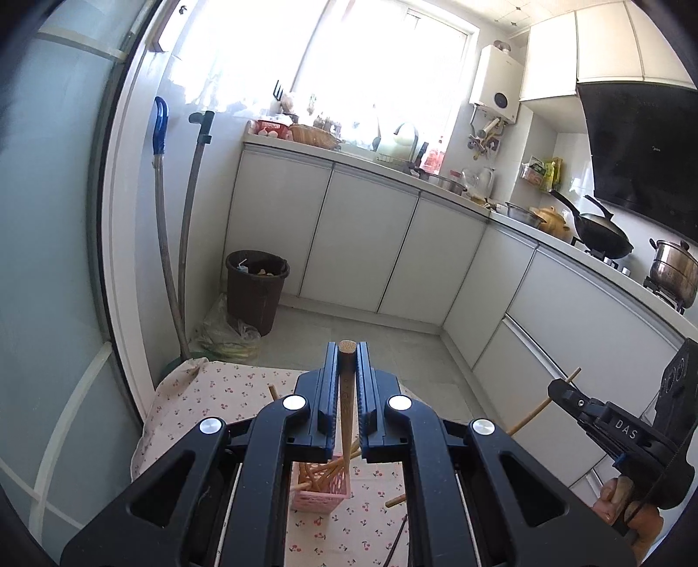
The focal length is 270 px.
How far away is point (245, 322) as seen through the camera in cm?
100.5

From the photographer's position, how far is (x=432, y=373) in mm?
1187

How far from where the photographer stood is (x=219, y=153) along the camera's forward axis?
2.547ft

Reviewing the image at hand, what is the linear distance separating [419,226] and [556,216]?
82.5cm

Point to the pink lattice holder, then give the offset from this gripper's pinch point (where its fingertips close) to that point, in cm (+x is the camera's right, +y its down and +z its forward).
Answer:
[321,486], offset (-4.0, 26.4, 18.4)

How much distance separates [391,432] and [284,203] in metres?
1.138

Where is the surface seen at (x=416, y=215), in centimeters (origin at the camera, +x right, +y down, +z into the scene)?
(31.1, -31.8, 117.9)

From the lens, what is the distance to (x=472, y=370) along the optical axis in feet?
3.654

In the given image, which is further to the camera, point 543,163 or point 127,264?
point 543,163

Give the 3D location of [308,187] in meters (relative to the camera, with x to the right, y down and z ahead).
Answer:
(-0.171, -0.411, 1.082)

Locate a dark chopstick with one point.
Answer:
(396, 541)

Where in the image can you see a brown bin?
(257, 288)

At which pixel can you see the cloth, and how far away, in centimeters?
(218, 392), 47.6 centimeters

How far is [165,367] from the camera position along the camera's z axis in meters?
0.661

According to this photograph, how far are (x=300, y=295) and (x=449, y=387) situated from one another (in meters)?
0.839

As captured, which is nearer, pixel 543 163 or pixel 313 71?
pixel 543 163

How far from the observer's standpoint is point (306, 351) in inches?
43.06

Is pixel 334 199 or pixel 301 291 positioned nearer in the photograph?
pixel 334 199

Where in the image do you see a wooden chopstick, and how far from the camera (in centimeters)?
(346,405), 12.3 centimeters

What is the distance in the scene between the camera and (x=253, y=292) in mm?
950

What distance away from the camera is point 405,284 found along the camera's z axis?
1329 millimetres

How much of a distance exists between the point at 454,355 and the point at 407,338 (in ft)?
0.900
